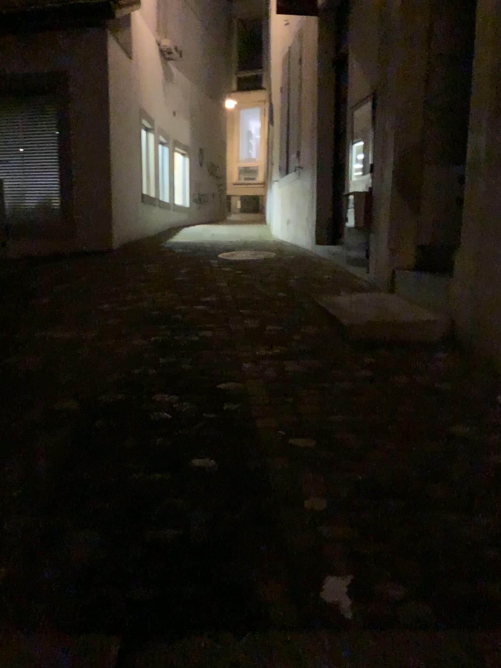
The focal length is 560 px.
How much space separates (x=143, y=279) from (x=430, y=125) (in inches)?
105

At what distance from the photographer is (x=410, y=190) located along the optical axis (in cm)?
439

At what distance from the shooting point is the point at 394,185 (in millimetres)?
4457

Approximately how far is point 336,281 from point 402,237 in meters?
0.72

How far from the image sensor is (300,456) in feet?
7.03

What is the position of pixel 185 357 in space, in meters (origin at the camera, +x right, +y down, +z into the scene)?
(-0.35, 0.17, 3.05)

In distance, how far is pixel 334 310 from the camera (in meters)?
3.84

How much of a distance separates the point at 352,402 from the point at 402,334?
85cm

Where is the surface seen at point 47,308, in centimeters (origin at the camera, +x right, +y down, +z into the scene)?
(-143, -13, 393)

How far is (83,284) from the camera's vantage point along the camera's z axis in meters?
4.68

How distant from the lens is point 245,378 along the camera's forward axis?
2799mm

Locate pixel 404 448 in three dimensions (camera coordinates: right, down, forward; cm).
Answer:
(61, 48, 221)

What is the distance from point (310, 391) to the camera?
267cm

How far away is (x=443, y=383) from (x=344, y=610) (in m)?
1.56

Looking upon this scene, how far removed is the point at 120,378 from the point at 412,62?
3.30 m

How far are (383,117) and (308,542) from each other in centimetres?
376

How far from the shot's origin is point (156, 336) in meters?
3.36

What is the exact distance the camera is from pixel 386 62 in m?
4.38
